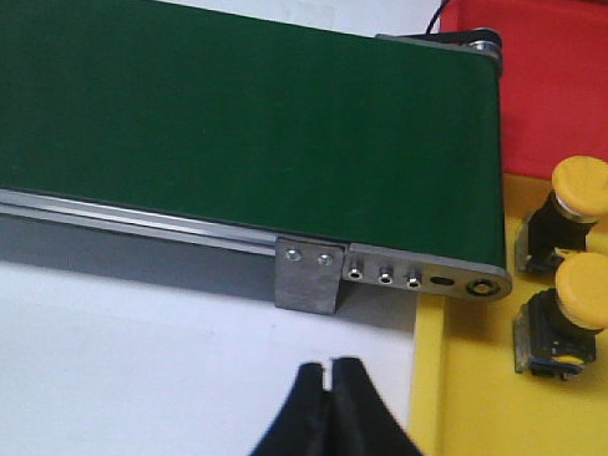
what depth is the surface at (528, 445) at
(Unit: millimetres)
306 mm from the camera.
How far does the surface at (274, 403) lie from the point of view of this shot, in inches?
Depth: 12.4 in.
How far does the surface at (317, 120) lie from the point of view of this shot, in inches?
Looks like 12.9 in.
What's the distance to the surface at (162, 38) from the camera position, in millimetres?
About 355 mm from the camera.
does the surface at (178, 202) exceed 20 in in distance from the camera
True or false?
False
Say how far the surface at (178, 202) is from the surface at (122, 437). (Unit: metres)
Straight line: 0.118 m.
